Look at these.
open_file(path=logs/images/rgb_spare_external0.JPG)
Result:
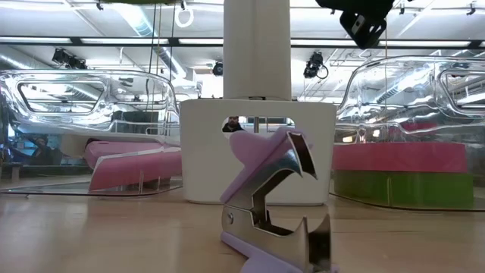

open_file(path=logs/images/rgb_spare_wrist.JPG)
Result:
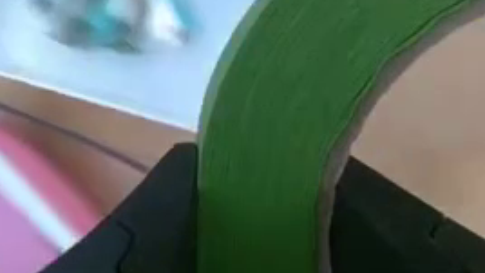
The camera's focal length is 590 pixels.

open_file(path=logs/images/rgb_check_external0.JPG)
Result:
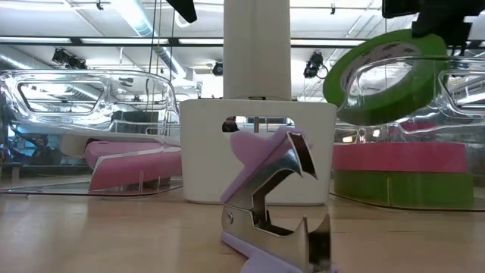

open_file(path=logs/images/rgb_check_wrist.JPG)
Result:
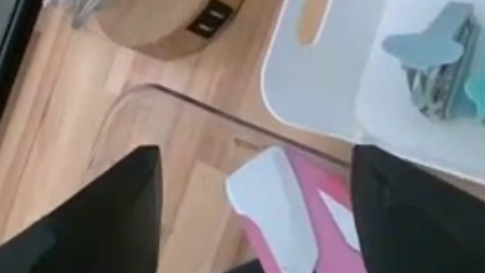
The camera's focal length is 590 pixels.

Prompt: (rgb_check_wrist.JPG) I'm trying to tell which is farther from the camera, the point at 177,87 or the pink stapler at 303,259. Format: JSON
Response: {"answer": "point at 177,87"}

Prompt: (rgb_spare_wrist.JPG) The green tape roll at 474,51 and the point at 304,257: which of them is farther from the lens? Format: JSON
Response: {"answer": "green tape roll at 474,51"}

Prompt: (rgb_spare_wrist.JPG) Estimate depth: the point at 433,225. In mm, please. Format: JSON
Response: {"answer_mm": 76}

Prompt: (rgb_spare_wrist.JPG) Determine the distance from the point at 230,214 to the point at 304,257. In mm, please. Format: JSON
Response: {"answer_mm": 13}

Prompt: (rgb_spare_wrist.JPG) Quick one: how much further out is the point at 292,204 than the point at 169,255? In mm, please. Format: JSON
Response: {"answer_mm": 22}

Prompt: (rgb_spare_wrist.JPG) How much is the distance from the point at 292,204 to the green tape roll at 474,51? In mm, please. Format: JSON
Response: {"answer_mm": 220}

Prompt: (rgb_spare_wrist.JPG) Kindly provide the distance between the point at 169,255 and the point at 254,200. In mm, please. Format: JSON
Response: {"answer_mm": 24}

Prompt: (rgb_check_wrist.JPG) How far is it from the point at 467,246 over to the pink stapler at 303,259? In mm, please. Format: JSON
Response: {"answer_mm": 213}

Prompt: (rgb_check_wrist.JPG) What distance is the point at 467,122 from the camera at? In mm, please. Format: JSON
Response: {"answer_mm": 303}

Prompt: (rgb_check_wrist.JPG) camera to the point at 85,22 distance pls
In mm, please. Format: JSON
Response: {"answer_mm": 508}

